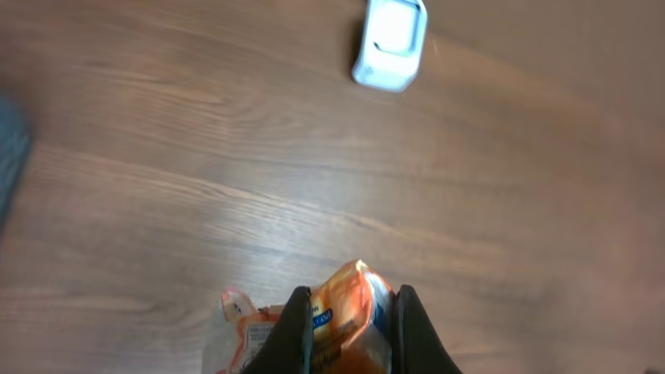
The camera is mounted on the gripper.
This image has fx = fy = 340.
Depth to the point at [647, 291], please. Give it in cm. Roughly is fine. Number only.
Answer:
67
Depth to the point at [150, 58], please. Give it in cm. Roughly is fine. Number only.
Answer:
46
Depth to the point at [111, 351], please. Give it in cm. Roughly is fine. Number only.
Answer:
39
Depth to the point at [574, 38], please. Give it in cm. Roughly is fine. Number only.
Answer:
74
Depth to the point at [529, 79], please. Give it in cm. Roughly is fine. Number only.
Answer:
68
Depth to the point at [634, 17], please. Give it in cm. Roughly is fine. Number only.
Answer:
82
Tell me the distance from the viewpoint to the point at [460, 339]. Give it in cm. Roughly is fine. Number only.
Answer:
53
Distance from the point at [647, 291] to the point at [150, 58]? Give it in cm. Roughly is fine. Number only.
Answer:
99
